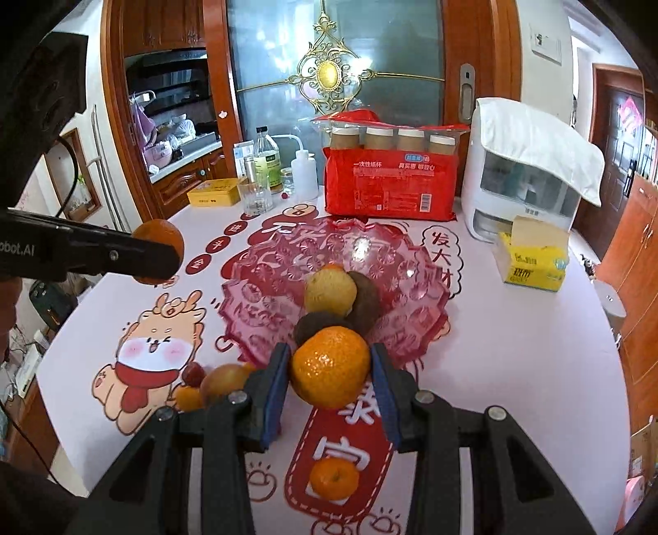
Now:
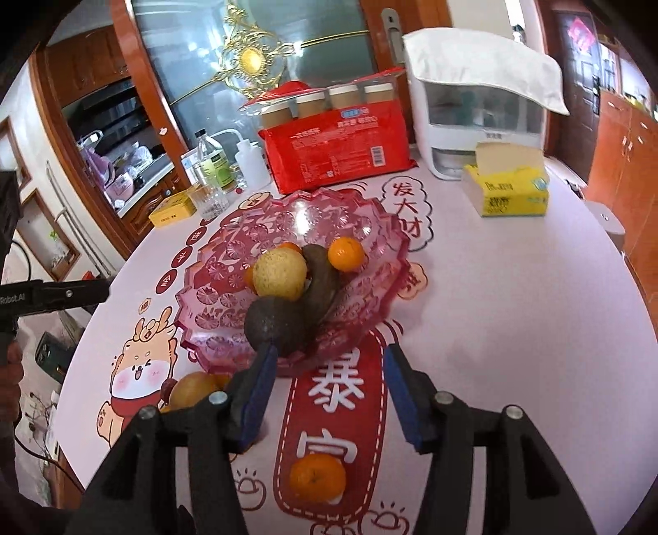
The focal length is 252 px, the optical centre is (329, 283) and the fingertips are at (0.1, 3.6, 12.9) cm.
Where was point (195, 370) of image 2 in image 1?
[228, 361]
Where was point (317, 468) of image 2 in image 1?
[342, 469]
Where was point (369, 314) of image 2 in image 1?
[403, 350]
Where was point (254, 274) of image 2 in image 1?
[309, 287]
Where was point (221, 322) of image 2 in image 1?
[262, 322]
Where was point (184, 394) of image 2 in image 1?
[223, 383]
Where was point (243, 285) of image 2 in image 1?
[284, 291]
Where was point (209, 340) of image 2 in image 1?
[251, 337]
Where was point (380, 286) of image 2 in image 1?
[413, 326]
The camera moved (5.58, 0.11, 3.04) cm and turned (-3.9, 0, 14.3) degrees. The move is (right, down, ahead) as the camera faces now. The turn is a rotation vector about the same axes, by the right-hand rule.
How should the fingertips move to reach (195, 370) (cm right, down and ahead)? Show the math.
In image 1: (228, 361)
Lens distortion: too large to triangulate
Estimated depth ≈ 27.7 cm
Right of the camera ≈ -17.3 cm
Down from the camera ≈ 11.2 cm
Offset = (right, down, depth) − fingertips = (-17.3, 11.2, 27.7) − (0.1, 3.6, 12.9) = (-17.4, 7.6, 14.8) cm
Would the fingertips close on that exact spot? no
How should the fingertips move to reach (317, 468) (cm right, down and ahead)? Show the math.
In image 1: (342, 469)
Lens distortion: too large to triangulate
Estimated depth ≈ 15.2 cm
Right of the camera ≈ -1.0 cm
Down from the camera ≈ 13.9 cm
Offset = (right, down, depth) − fingertips = (-1.0, 13.9, 15.2) − (0.1, 3.6, 12.9) = (-1.1, 10.3, 2.3) cm
Would the fingertips close on that exact spot? no
